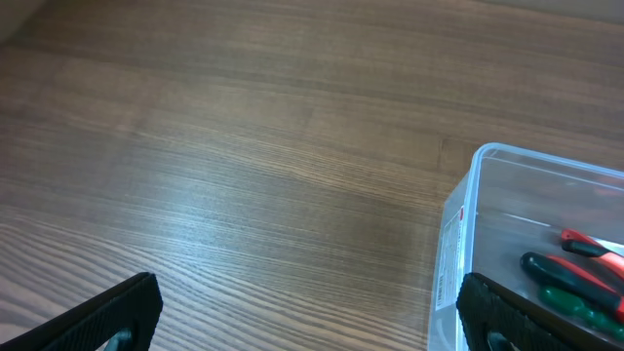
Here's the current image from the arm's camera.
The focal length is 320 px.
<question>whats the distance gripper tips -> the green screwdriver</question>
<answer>31.4 cm</answer>
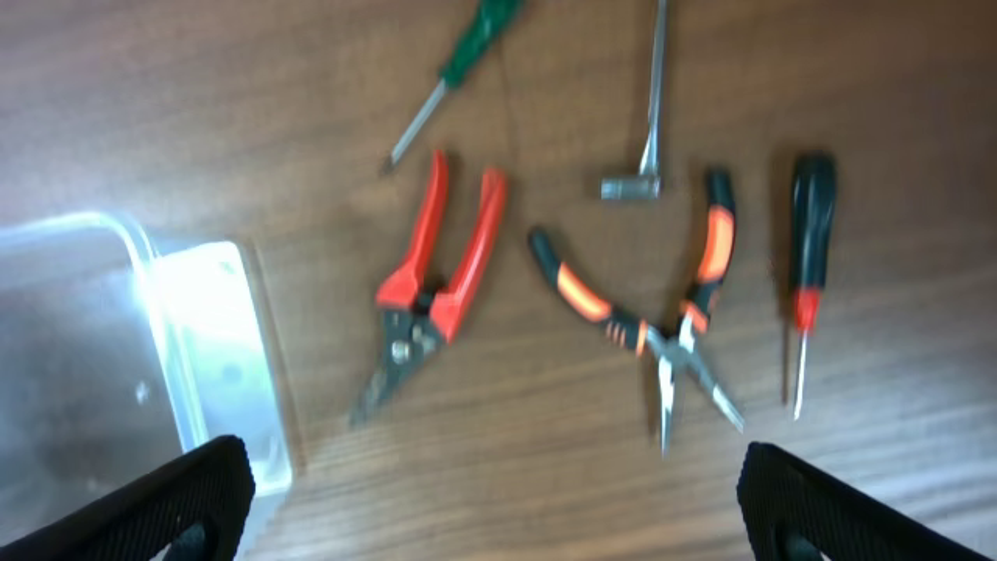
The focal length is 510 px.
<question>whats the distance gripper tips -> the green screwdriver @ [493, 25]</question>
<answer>25.3 cm</answer>
